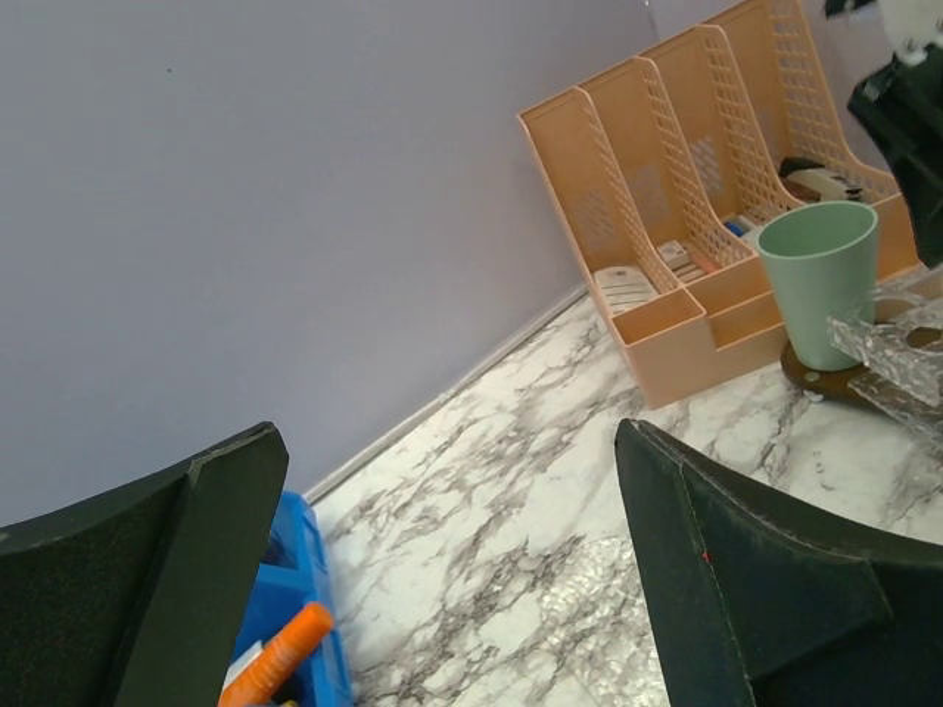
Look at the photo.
Looking at a see-through print of this image from the printed side, is the orange tube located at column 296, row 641 to the left or right of the mint green cup?
A) right
B) left

B

In which direction, rightward or leftward from the camera, would a sideways sweep of the orange tube bring it into contact with the mint green cup?
A) rightward
B) leftward

A

Which is nearer to bumping into the top border of the picture: the orange tube or the mint green cup?
A) the mint green cup
B) the orange tube

A

